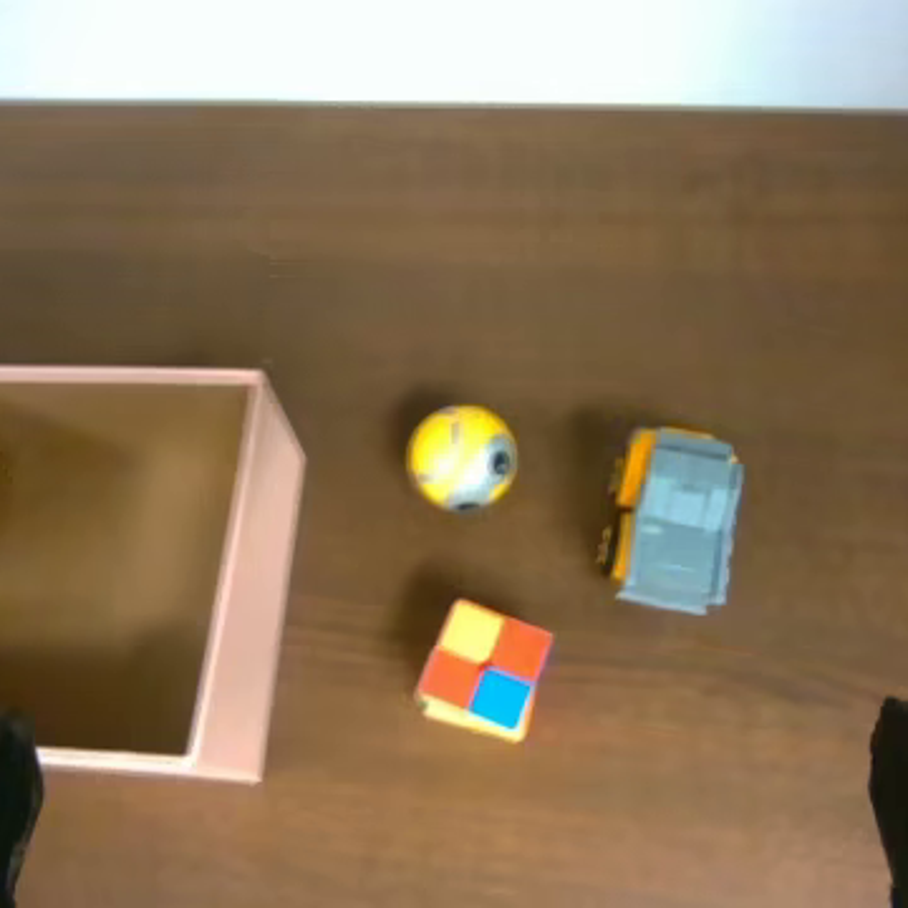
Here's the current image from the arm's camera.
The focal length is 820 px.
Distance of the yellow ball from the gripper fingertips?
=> around 13.3 inches
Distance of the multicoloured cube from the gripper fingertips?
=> around 11.9 inches
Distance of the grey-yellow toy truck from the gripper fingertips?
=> around 12.8 inches
